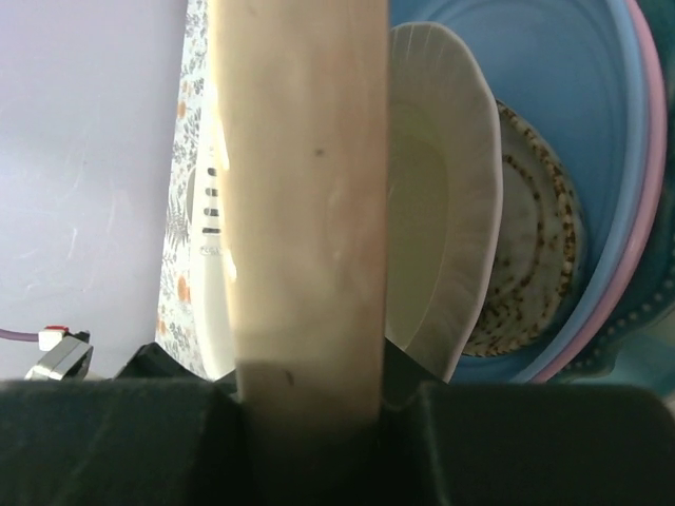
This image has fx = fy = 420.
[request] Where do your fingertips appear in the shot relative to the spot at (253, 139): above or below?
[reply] Below
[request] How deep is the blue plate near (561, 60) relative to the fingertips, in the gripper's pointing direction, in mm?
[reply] 58 mm
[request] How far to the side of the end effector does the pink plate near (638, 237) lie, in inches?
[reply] Right by 3.2 in
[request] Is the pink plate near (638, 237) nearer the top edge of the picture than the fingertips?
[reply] Yes
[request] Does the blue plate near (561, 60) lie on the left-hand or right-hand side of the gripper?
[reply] Right
